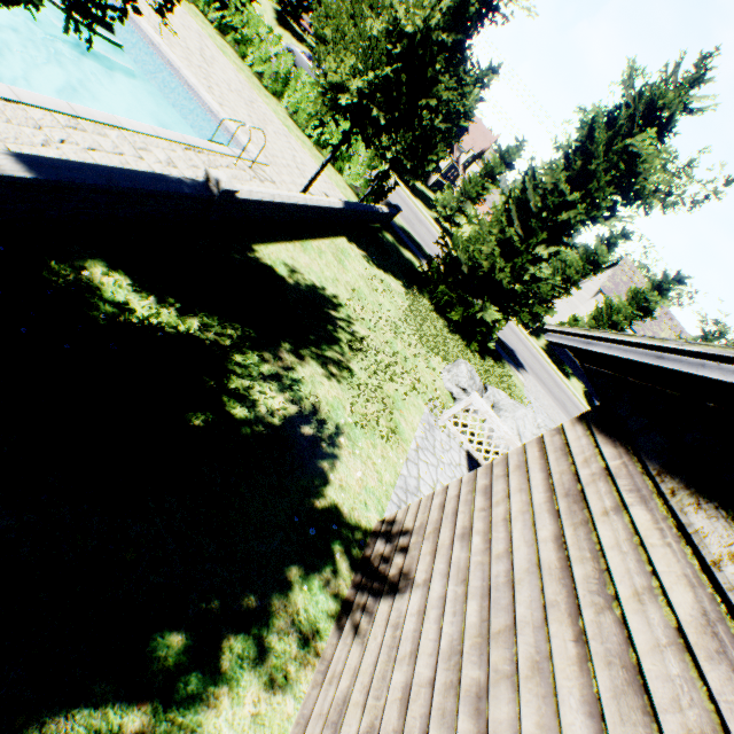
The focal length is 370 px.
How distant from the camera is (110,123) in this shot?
6.64 meters

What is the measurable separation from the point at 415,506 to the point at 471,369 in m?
7.43

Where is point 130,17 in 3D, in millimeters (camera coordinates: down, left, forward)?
(-10274, 6967, 10797)

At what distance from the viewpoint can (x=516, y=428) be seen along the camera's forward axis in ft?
34.0

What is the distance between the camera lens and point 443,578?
137 inches

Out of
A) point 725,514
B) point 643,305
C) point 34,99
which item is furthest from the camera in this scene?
point 643,305

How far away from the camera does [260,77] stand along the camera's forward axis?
17672 mm

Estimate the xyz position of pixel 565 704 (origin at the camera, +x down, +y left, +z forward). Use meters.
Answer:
(1.82, -1.07, 1.98)

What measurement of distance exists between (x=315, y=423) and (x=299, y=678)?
316cm

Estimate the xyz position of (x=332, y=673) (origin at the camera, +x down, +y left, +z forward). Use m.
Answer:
(2.93, 0.33, 3.50)

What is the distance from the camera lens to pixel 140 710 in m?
2.70

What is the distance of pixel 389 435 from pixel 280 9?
142 feet

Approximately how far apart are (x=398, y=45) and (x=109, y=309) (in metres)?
8.80

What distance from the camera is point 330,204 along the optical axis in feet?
35.3

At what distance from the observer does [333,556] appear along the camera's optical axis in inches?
184

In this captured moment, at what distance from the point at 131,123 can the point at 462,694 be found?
32.3 feet

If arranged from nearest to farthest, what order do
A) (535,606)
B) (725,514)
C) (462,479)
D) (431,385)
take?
(725,514), (535,606), (462,479), (431,385)

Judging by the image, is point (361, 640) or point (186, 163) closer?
point (361, 640)

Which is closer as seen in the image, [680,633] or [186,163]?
[680,633]

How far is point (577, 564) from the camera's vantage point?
102 inches

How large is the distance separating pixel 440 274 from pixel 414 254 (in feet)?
15.1

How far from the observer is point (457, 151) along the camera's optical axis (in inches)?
2453

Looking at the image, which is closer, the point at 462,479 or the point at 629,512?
the point at 629,512
